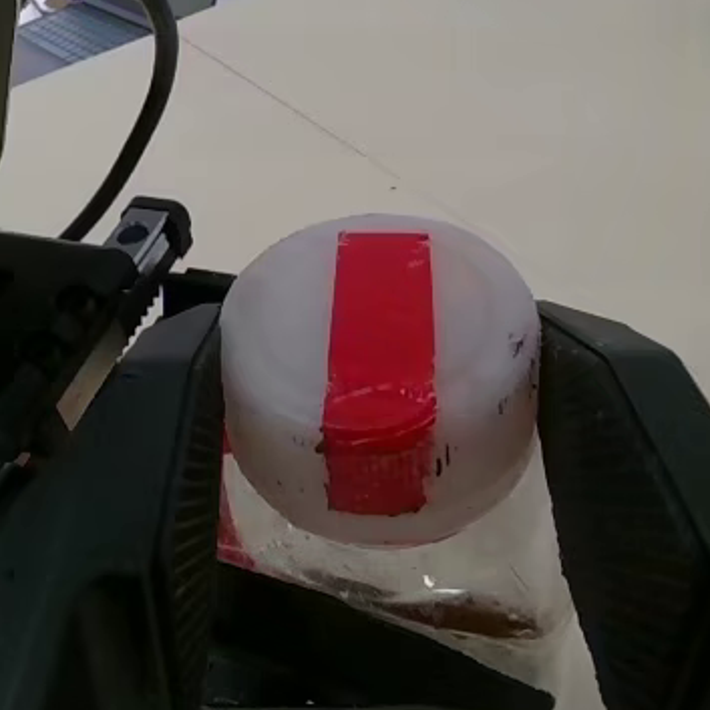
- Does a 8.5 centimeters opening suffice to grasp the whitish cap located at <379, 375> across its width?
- yes
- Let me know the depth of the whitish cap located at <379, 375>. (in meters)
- 0.084 meters
